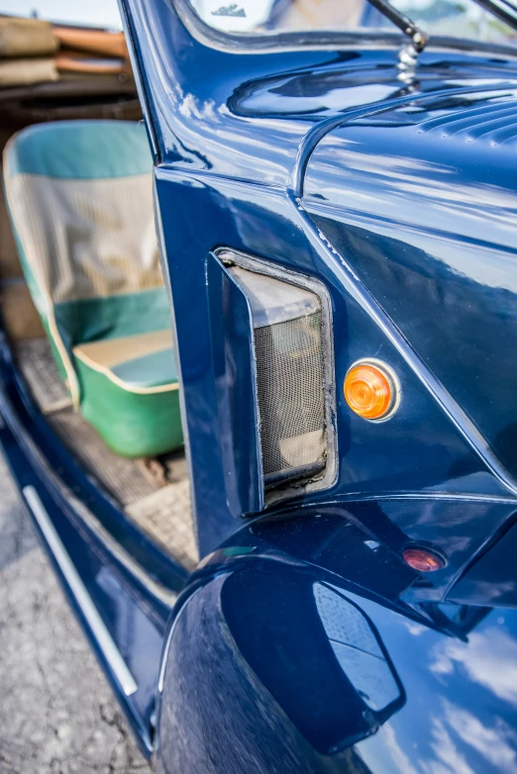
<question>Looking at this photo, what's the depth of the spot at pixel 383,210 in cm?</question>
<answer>96.6 centimetres</answer>
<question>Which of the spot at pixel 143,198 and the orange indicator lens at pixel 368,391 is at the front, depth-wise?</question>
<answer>the orange indicator lens at pixel 368,391</answer>
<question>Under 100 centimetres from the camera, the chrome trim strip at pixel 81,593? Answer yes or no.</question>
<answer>no</answer>
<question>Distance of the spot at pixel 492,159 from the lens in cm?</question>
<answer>94.3 centimetres</answer>
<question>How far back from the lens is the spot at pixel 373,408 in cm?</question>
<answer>101.3 centimetres</answer>
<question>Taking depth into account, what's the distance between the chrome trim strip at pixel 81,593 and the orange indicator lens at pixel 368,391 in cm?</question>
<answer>66.9 centimetres</answer>
